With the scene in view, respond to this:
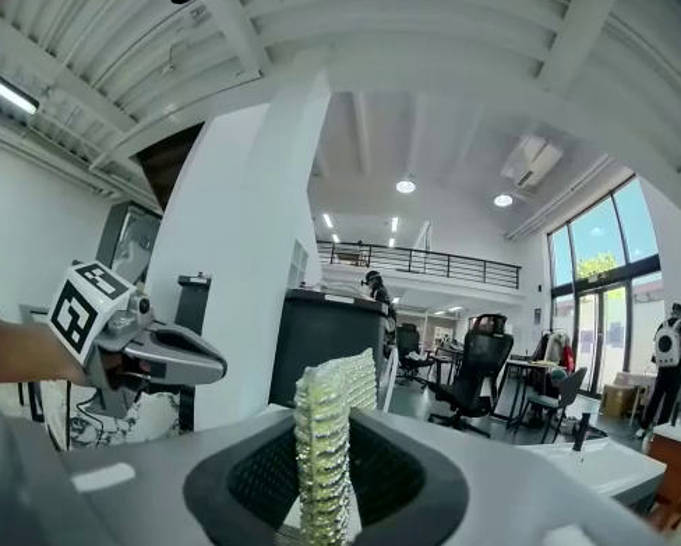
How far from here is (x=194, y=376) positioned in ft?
0.558

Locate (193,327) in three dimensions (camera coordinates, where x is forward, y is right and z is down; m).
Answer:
(1.000, -0.829, 0.288)

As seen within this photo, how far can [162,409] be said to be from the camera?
51.6 cm

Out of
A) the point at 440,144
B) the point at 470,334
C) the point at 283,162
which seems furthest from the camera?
the point at 440,144

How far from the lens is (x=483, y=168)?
4.584 m

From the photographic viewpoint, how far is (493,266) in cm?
580.6

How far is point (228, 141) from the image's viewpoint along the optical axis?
132.6cm

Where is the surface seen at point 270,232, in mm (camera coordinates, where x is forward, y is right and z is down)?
(749, -256, -153)

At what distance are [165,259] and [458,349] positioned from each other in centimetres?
440.6

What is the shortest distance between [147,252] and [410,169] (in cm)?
592.6

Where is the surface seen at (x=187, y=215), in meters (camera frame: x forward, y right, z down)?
(1.195, -0.997, -0.407)

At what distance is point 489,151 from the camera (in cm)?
411.6

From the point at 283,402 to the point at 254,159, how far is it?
1.074m

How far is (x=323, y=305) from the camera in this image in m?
0.929

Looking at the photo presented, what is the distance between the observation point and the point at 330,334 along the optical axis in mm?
901

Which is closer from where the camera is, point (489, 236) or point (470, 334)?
point (470, 334)

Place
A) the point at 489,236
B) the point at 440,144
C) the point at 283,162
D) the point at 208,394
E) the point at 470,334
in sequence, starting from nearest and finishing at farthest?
the point at 208,394, the point at 283,162, the point at 470,334, the point at 440,144, the point at 489,236

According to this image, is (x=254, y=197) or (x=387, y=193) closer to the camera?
(x=254, y=197)

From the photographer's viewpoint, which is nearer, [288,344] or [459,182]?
[288,344]

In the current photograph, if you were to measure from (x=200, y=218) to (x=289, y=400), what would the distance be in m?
1.246

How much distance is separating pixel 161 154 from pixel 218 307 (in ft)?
7.589

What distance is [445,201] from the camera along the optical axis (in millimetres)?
5976

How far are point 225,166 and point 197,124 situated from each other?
2.111ft
